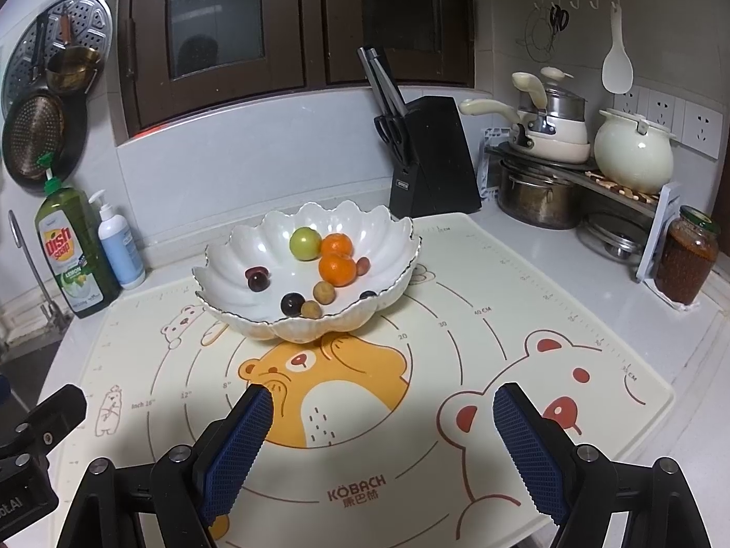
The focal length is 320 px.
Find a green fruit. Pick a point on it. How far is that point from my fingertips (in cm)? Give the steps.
Where the fingertips would meet: at (385, 386), depth ~ 12.9 cm
Green fruit: at (304, 242), depth ~ 44.5 cm
Forward = object depth - fingertip depth = 44.5 - 12.9 = 31.6 cm
Right of the fingertips ~ -11.3 cm
Down from the fingertips ~ -11.6 cm
Distance = sqrt(forward**2 + right**2 + down**2) = sqrt(31.6**2 + (-11.3)**2 + (-11.6)**2) = 35.5 cm
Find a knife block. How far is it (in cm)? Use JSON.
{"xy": [433, 159], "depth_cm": 51.2}
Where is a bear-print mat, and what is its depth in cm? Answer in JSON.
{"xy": [378, 461], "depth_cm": 23.1}
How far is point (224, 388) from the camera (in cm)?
29.1
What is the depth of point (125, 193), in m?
0.42
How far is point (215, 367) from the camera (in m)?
0.31
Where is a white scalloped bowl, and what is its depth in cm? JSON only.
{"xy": [233, 258], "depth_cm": 42.4}
